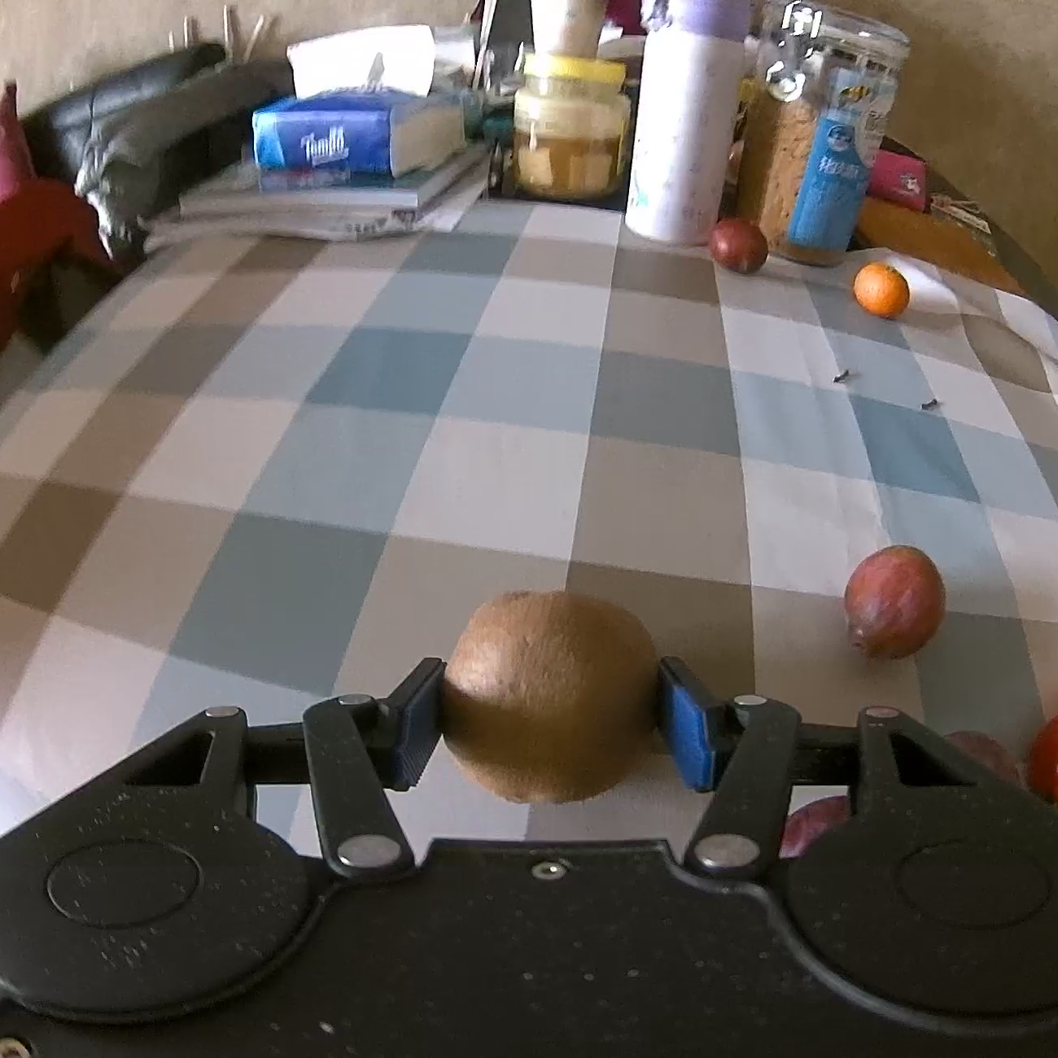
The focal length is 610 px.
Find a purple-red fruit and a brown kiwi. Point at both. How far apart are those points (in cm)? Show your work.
Purple-red fruit: at (896, 585), depth ≈ 16.9 cm
Brown kiwi: at (548, 696), depth ≈ 11.8 cm
Offset across the image ≈ 11.0 cm
Depth offset = 16.9 - 11.8 = 5.1 cm
Straight-line distance = √(offset across the image² + depth offset²) = √(11.0² + 5.1²) = 12.1 cm
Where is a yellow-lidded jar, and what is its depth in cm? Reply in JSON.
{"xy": [570, 104], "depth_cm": 35.7}
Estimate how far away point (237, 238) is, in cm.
37.4
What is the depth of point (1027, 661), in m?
0.184
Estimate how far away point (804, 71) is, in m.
0.264
